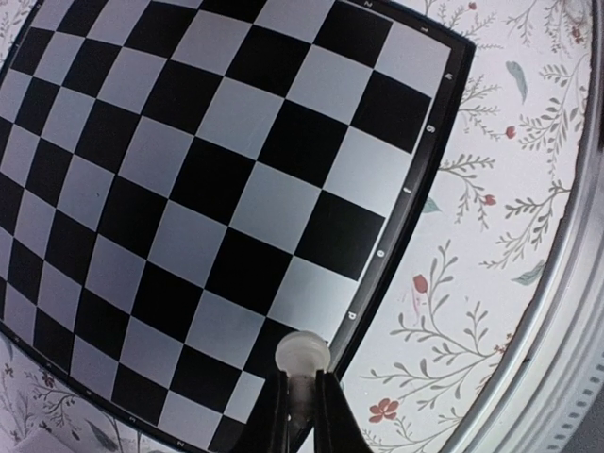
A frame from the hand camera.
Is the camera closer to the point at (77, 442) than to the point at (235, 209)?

No

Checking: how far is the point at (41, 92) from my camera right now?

Around 13.8 centimeters

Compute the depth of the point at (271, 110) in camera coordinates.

Around 13.9 centimeters

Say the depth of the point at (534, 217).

Around 15.7 centimeters

